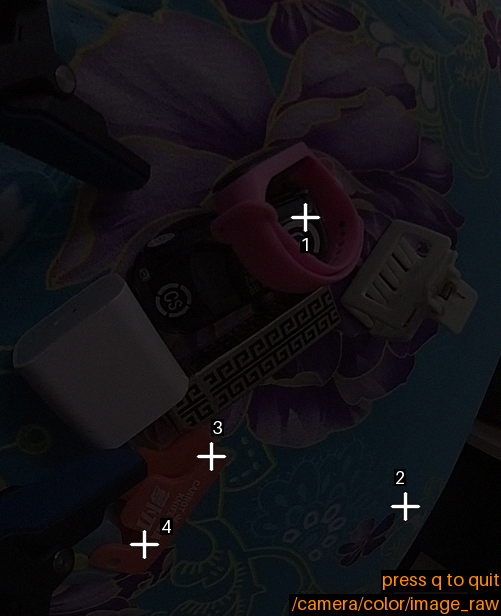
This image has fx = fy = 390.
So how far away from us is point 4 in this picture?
5.0 inches

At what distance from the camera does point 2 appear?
9.3 inches

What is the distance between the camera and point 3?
5.5 inches

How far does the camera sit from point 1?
5.0 inches

